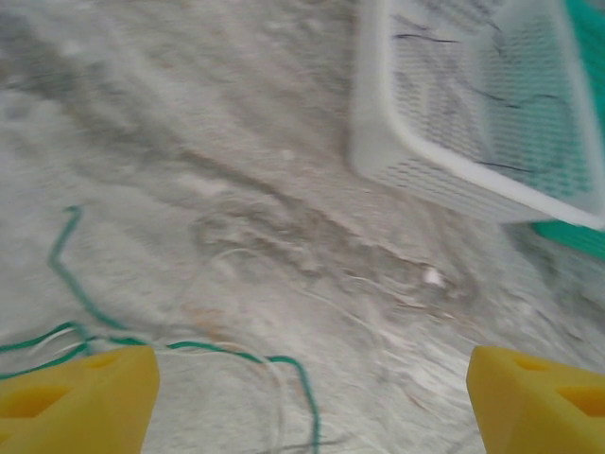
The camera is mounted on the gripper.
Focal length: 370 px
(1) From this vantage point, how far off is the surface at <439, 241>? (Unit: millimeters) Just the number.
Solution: 370
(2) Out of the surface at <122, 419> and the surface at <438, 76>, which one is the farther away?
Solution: surface at <438, 76>
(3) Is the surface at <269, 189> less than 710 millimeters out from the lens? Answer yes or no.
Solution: yes
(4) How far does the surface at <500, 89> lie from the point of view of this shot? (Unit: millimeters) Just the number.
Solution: 463
